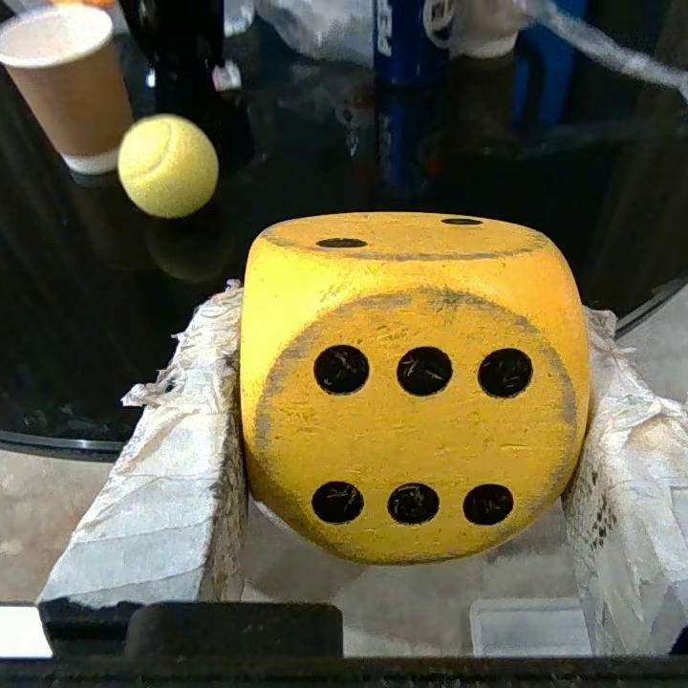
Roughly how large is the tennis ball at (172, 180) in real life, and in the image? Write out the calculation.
Actual size ≈ 6.5 cm
Edges: (151, 117), (184, 215)
Apparent size = sqrt((184 - 151)^2 + (215 - 117)^2) = 103 px
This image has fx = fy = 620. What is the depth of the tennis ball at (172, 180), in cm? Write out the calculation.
Depth = focal length * actual size / apparent size = 620 * 6.5 / 103 = 39.1 cm
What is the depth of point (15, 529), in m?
0.761
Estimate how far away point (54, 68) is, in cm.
39.7
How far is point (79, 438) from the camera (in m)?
0.331
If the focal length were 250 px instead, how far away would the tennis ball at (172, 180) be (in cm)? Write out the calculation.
Depth = focal length * actual size / apparent size = 250 * 6.5 / 103 = 15.8 cm
